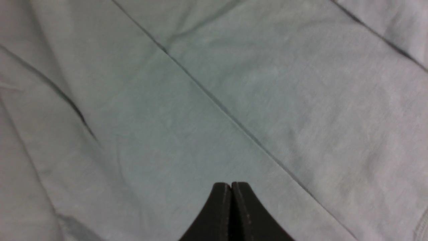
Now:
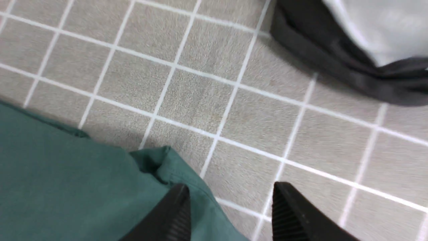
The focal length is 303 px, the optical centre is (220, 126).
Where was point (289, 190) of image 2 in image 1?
on the gripper
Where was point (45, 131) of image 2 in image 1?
out of view
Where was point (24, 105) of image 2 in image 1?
out of view
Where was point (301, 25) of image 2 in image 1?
out of view
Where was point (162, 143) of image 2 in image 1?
out of view
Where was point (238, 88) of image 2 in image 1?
out of view
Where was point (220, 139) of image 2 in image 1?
out of view
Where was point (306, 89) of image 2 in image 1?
out of view
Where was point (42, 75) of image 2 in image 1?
out of view
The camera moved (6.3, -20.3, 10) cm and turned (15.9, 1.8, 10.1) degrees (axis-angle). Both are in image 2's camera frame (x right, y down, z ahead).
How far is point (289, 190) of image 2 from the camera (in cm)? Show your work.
Match in image 1: it moves with the camera, so can't triangulate
Depth ≈ 10.4 cm
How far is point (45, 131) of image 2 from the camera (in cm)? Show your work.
Match in image 1: out of view, so can't triangulate
Depth ≈ 22.7 cm
